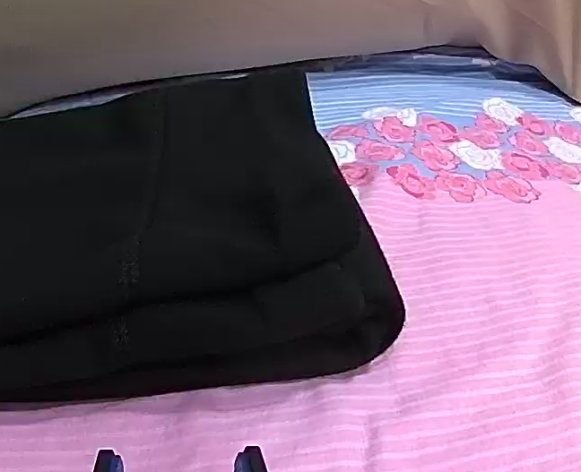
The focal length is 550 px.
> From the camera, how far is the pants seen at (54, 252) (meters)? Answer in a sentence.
The photo places the pants seen at (54, 252) at a depth of 0.179 m.
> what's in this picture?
a folded black garment lies on a pink striped cloth with a floral blue border, with the tips of a gripper showing at the bottom.
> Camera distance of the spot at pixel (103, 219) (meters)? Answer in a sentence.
Looking through the camera, the spot at pixel (103, 219) is about 0.193 m away.
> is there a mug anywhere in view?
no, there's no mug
